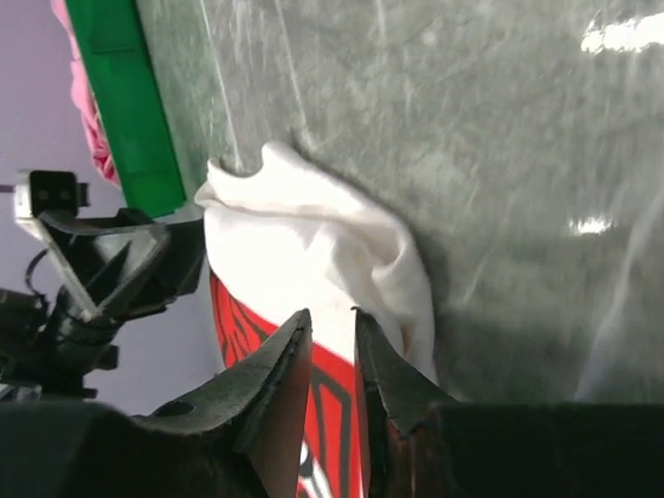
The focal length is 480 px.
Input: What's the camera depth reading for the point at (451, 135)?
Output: 4.1 inches
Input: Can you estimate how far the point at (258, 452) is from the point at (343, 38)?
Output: 4.5 inches
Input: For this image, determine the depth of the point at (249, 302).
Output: 9.3 inches
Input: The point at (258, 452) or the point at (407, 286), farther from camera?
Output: the point at (407, 286)
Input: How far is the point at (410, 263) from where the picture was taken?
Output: 5.0 inches
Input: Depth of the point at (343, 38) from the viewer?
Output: 5.4 inches
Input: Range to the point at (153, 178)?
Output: 20.8 inches
